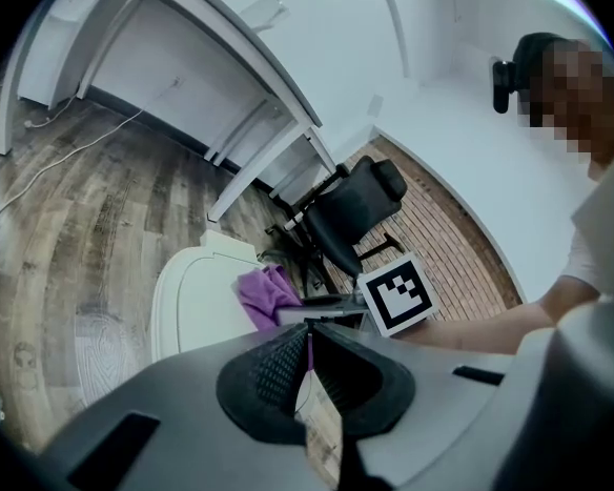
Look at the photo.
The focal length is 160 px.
| distance between the bin at pixel (x=199, y=305) and the point at (x=400, y=238) | 144.1 cm |
| the point at (x=204, y=139)–the point at (x=421, y=226) distance | 190.2 cm |
| depth of the point at (x=400, y=238) | 125.2 cm |
